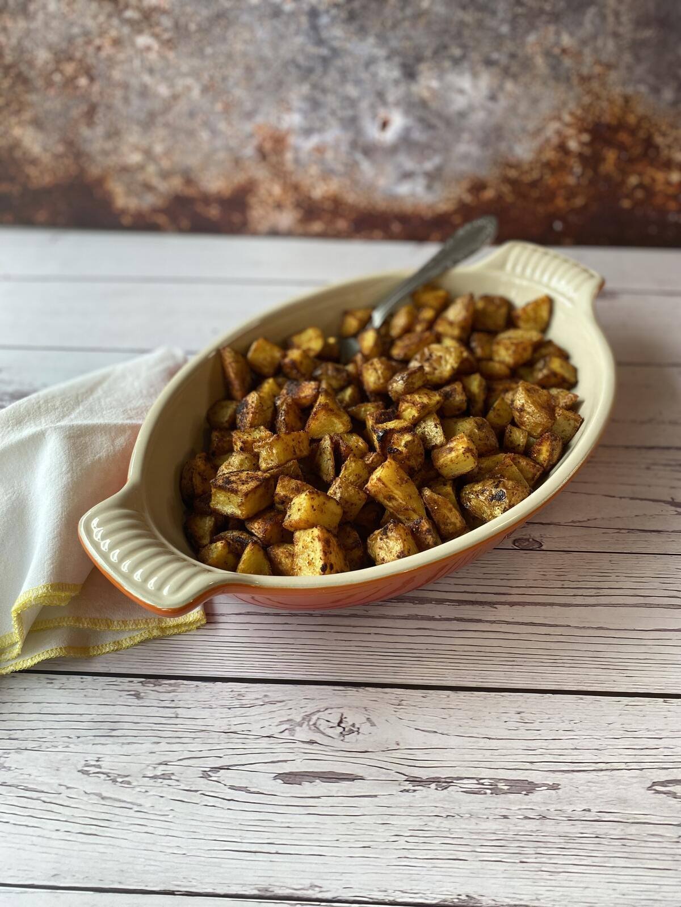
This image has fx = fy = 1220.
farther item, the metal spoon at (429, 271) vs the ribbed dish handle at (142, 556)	The metal spoon.
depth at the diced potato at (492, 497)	67.6 cm.
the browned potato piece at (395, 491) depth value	66.7 cm.
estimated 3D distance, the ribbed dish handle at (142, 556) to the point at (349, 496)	12.7 cm.
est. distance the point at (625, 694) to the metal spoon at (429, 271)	32.0 cm.
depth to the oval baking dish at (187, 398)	74.6 cm.
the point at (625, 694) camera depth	66.1 cm.
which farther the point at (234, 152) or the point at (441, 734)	The point at (234, 152).
